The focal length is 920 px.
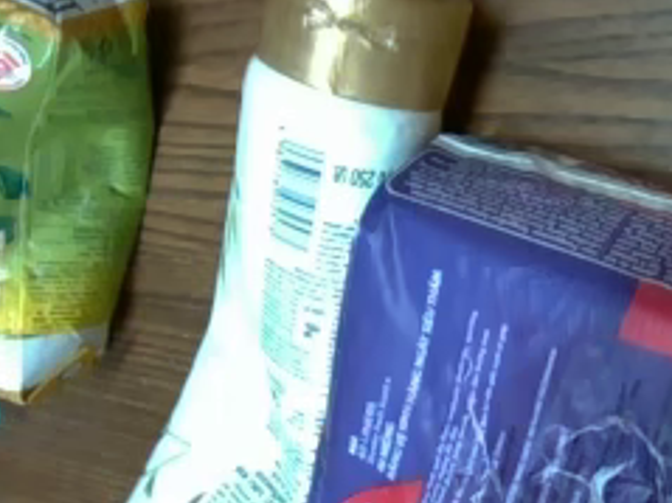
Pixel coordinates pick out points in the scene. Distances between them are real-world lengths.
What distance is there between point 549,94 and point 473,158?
36 mm

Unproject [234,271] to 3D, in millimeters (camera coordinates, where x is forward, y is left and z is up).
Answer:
(249, 25, -5)

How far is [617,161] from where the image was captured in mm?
220

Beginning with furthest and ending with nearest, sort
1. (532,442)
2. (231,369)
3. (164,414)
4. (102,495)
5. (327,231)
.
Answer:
(102,495) → (164,414) → (231,369) → (327,231) → (532,442)

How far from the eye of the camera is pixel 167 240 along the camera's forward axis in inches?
12.29

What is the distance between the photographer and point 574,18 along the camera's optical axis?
0.220 m

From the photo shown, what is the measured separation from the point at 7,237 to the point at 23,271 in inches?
0.45

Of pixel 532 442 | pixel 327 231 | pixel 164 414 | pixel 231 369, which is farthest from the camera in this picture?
pixel 164 414

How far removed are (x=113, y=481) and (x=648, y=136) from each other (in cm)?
23.7

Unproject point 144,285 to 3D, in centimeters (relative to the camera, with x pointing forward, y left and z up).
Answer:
(32.2, 6.2, -1.2)

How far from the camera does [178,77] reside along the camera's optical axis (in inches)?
11.65

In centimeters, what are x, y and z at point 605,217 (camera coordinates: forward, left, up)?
(18.4, -5.6, 0.7)

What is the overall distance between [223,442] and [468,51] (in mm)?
127

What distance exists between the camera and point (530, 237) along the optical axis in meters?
0.181

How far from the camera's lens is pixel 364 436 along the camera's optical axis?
0.206 meters

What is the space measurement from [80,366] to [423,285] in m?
0.164

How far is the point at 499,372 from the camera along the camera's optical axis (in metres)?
0.182

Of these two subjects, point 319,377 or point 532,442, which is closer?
point 532,442

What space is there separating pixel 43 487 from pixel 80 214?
0.130 metres

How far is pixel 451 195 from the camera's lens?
0.639 ft

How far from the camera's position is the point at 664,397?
0.163 meters

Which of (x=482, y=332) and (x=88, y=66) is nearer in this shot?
(x=482, y=332)

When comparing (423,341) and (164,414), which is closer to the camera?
(423,341)
